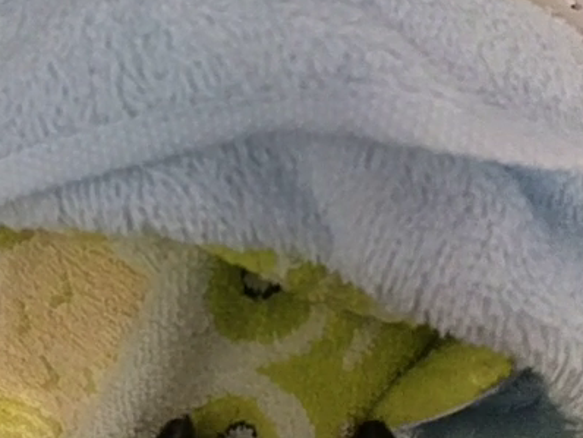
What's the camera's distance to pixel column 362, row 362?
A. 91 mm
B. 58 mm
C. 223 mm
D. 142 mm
A.
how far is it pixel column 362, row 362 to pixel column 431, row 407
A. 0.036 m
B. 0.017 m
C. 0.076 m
B.
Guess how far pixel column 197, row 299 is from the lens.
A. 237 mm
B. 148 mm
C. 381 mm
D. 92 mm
D.
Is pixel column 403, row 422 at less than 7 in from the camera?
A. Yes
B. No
A.
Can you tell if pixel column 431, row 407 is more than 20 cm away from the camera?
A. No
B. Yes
A.
